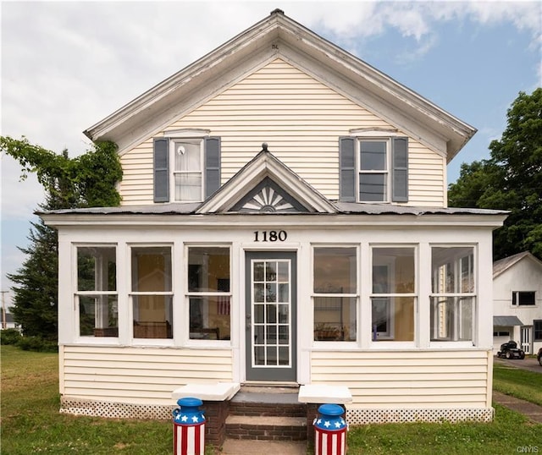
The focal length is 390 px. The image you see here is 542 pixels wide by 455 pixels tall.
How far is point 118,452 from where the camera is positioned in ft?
18.7

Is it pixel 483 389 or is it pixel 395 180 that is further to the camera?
pixel 395 180

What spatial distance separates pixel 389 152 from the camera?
9.38 m

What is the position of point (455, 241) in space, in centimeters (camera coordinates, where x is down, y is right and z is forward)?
(26, 340, 715)

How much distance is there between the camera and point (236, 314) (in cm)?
725

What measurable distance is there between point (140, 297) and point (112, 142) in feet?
13.6

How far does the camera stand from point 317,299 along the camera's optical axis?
7.81m

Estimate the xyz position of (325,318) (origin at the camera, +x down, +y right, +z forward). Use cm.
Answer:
(181, 109, 771)

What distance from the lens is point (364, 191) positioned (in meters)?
9.34

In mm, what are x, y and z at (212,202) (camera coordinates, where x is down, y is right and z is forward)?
(-464, -1092, 7199)

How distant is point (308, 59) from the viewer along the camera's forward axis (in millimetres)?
9461

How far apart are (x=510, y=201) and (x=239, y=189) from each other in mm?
26045

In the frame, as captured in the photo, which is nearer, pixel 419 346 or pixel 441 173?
pixel 419 346

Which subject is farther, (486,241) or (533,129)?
(533,129)

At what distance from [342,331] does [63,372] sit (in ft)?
17.7

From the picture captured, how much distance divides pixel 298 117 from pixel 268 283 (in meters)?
4.36

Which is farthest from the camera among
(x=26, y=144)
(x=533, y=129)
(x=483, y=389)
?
(x=533, y=129)

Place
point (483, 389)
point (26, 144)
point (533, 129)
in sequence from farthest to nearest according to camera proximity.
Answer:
1. point (533, 129)
2. point (26, 144)
3. point (483, 389)

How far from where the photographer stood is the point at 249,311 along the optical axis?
23.9ft

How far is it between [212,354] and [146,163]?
509 centimetres

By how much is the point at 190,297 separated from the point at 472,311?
5.33 m

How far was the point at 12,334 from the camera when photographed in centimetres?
2305

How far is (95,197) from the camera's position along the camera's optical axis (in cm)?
942
